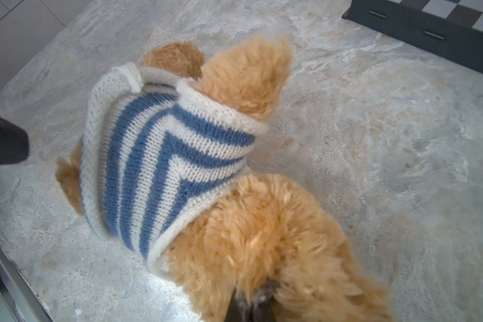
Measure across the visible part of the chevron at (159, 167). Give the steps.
True size ≈ 7.9 cm
Opposite edges: (85, 121), (213, 201)
Size in pixels = √((213 - 85)² + (201 - 121)²) = 151 px
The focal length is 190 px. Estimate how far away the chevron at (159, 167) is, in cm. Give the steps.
Depth = focal length · true size / size in pixels = 190 · 7.9 / 151 = 9.9 cm
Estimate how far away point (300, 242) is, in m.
0.081
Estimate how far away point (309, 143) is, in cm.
23.8
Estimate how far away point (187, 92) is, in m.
0.087
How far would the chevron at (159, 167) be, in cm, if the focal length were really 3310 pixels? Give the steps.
Depth = focal length · true size / size in pixels = 3310 · 7.9 / 151 = 173.2 cm
